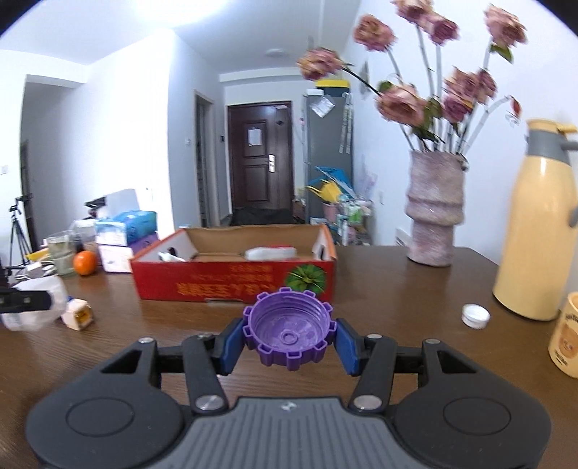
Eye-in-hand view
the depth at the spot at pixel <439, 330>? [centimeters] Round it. About 31 cm
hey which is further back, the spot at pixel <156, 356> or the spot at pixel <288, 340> The spot at pixel <288, 340>
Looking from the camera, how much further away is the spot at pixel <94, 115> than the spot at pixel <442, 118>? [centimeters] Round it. About 186 cm
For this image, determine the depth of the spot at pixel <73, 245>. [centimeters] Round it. About 52 cm
